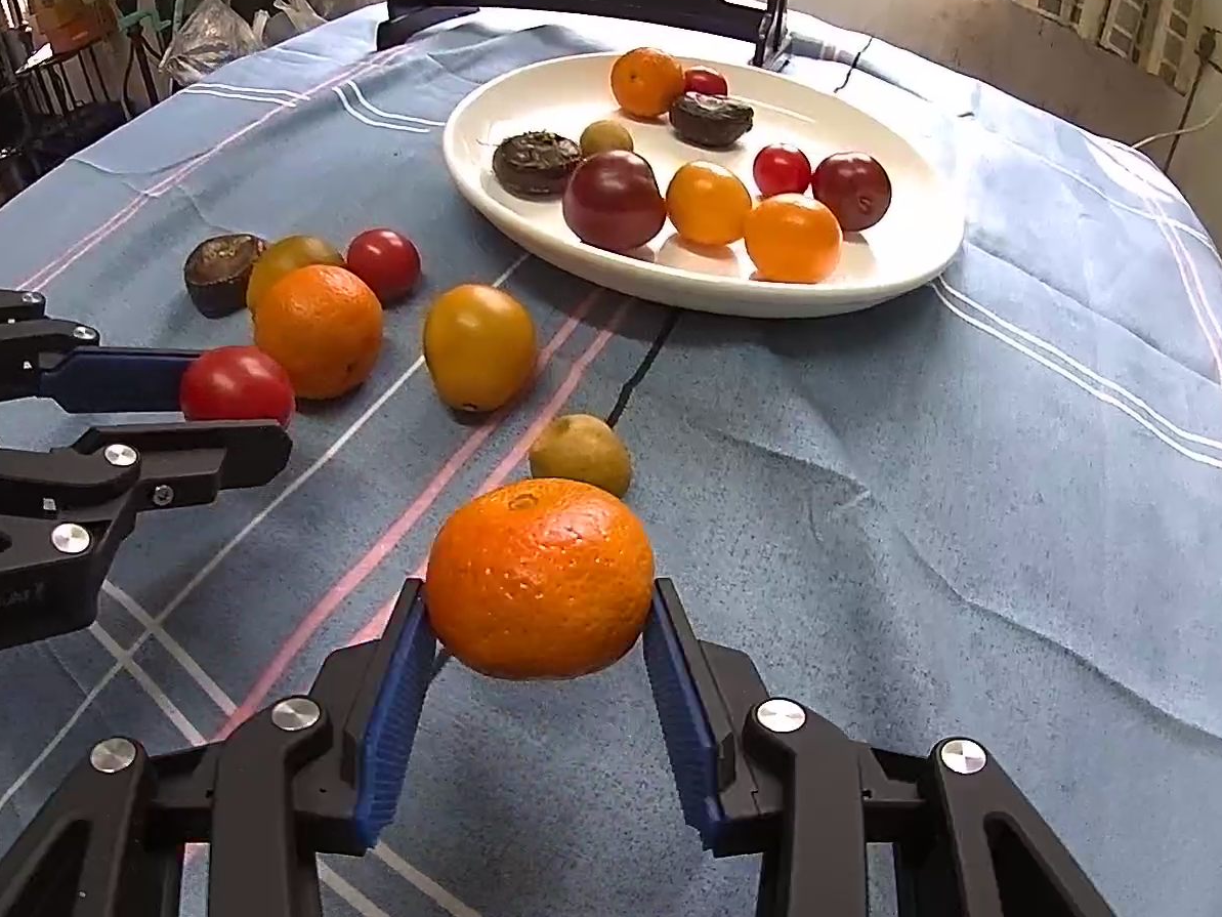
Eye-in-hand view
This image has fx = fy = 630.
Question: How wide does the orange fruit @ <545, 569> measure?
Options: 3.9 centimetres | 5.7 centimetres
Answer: 3.9 centimetres

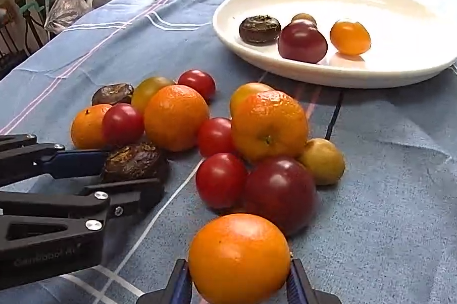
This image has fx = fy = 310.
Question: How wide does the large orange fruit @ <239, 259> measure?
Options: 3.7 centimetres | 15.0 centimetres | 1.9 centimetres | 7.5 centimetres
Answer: 3.7 centimetres

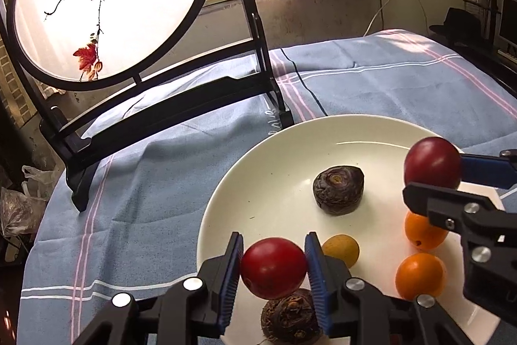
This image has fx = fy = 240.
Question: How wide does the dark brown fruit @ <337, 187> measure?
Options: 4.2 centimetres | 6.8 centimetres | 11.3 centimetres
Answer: 4.2 centimetres

